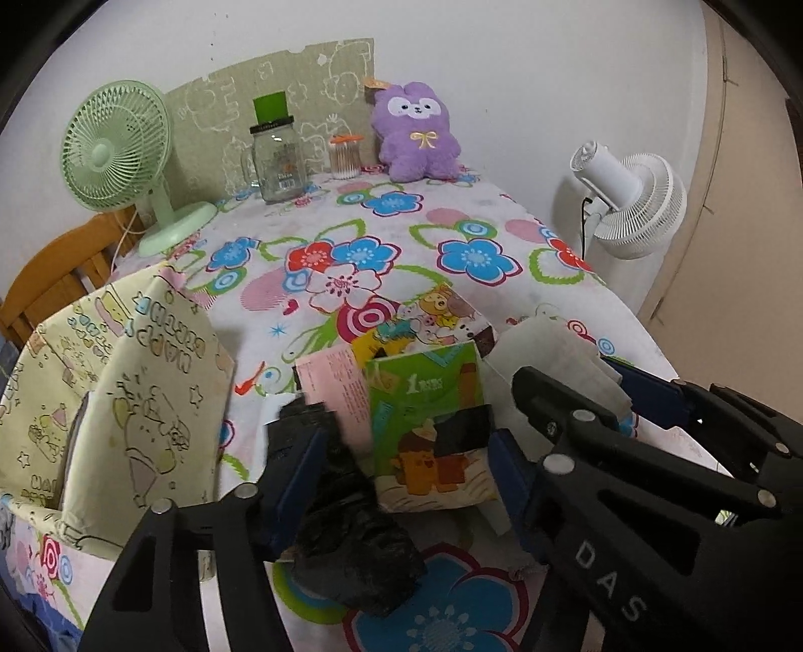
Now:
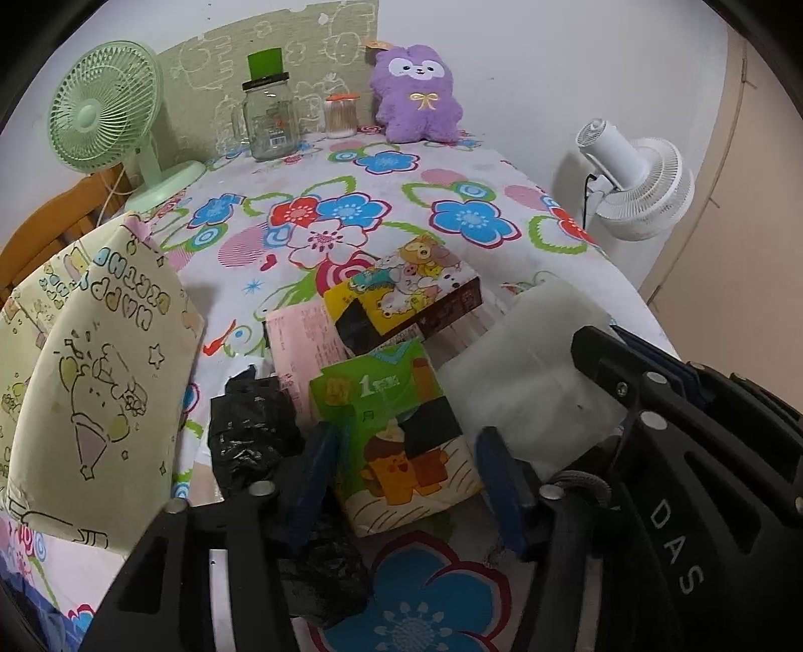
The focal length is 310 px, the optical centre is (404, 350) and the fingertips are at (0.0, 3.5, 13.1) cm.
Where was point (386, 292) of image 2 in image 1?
[408, 341]
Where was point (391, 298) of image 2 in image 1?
[412, 347]
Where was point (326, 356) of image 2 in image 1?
[352, 394]
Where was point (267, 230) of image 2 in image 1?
[286, 275]
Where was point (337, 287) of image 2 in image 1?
[362, 336]
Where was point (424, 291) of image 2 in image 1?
[442, 340]
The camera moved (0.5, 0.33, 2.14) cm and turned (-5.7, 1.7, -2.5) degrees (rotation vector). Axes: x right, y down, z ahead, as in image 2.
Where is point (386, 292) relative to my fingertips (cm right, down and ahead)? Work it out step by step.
In image 1: (408, 341)
Lens distortion: too large to triangulate
Depth ≈ 15.4 cm
Right of the camera = (x - centre x) * depth / focal length = (386 - 404) * 15.4 / 310 = -0.9 cm
Down from the camera = (y - centre y) * depth / focal length = (292 - 350) * 15.4 / 310 = -2.9 cm
Offset = (right, down, depth) - fingertips = (-0.9, -2.9, 15.4) - (0.0, 3.5, 13.1) = (-0.9, -6.4, 2.3) cm
If I closed now, would that point be between the fingertips? no
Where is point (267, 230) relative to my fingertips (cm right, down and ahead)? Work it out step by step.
In image 1: (286, 275)
Lens distortion: too large to triangulate
Depth ≈ 24.7 cm
Right of the camera ≈ -12.5 cm
Down from the camera ≈ -11.0 cm
Offset = (right, down, depth) - fingertips = (-12.5, -11.0, 24.7) - (0.0, 3.5, 13.1) = (-12.5, -14.5, 11.6) cm
If I closed now, would that point be between the fingertips? no
